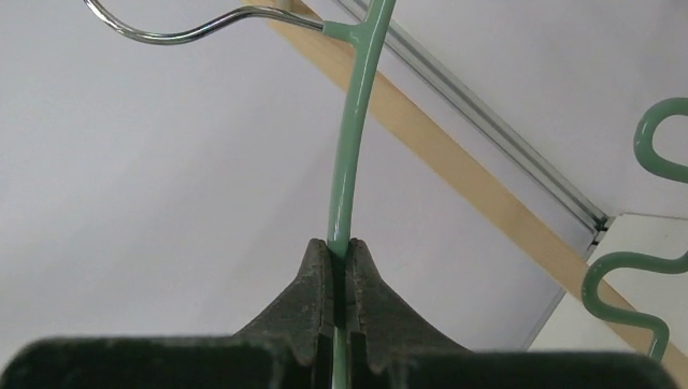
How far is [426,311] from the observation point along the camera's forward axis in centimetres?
77.2

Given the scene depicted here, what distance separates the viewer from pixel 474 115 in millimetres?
749

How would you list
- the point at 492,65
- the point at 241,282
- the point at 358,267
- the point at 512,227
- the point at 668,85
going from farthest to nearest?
the point at 241,282 → the point at 492,65 → the point at 668,85 → the point at 512,227 → the point at 358,267

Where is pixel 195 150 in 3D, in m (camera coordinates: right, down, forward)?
(-0.217, -0.063, 0.677)

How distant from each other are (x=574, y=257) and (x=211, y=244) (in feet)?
1.671

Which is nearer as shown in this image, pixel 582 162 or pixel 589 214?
pixel 582 162

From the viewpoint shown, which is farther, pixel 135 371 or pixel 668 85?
pixel 668 85

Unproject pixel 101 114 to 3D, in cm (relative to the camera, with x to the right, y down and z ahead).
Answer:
(-33.9, -11.2, 64.7)

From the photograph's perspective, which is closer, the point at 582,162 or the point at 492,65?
the point at 492,65

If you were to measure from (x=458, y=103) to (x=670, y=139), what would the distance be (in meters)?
0.303

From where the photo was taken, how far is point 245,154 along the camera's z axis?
0.692m

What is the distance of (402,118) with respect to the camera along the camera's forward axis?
300 millimetres

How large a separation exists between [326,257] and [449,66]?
2.130 feet

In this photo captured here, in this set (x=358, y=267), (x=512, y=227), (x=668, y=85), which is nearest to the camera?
(x=358, y=267)

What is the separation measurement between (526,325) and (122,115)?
739 mm

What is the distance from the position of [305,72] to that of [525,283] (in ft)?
1.698

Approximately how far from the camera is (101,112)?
25.45 inches

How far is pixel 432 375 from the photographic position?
33 mm

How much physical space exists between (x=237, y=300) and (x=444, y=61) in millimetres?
485

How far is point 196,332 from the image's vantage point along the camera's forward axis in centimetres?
69.3

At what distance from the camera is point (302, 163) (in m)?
0.711

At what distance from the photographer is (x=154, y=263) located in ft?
2.209

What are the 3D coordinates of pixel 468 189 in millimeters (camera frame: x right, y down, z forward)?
(85, -3, 316)
